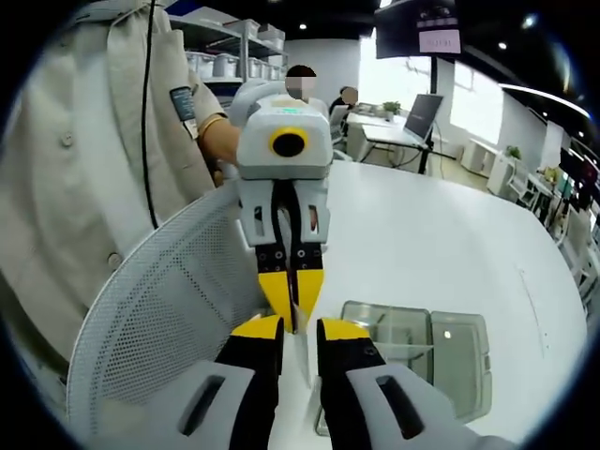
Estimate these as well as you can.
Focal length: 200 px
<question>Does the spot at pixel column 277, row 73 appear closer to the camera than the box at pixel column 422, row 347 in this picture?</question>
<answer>no</answer>
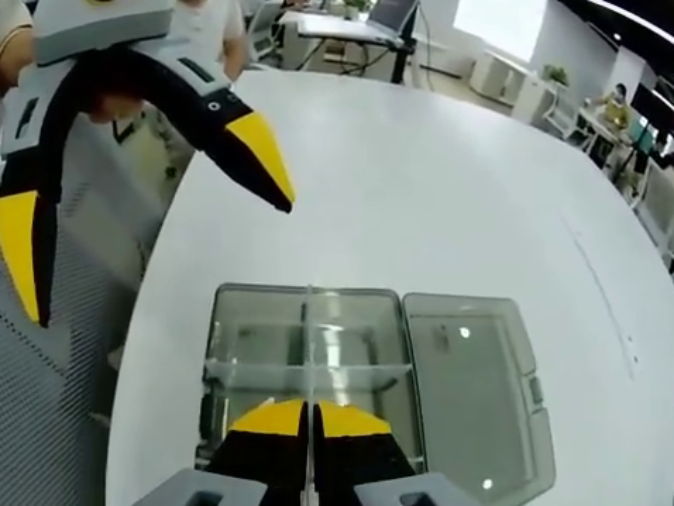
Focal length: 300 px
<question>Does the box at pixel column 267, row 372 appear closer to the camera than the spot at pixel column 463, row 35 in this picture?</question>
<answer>yes</answer>
